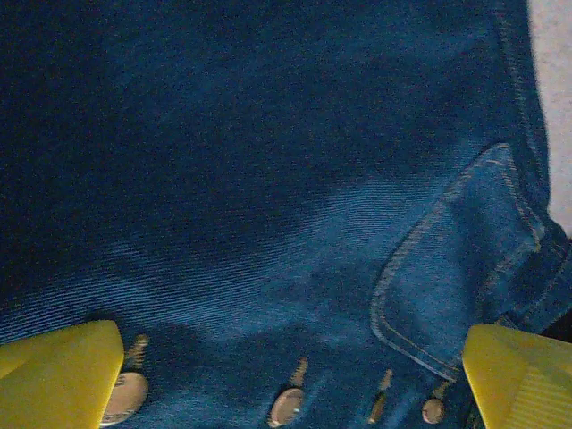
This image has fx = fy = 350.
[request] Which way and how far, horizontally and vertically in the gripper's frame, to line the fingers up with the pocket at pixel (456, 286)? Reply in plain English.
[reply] Move the gripper 4.0 inches right and 2.5 inches down.
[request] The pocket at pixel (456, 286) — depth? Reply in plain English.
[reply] 8.3 inches, roughly.
